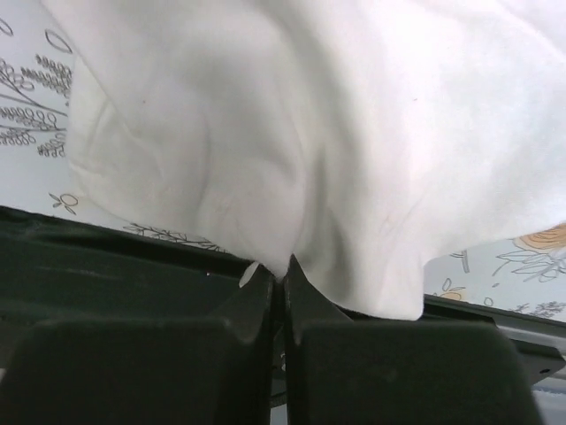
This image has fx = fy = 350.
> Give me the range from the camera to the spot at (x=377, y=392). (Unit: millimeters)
30mm
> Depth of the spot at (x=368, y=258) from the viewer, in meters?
0.137m
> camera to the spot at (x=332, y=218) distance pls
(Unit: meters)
0.131m
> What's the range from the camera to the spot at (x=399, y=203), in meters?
0.133m
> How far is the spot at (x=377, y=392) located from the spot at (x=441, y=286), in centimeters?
16.5cm
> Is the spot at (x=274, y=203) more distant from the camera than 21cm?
No
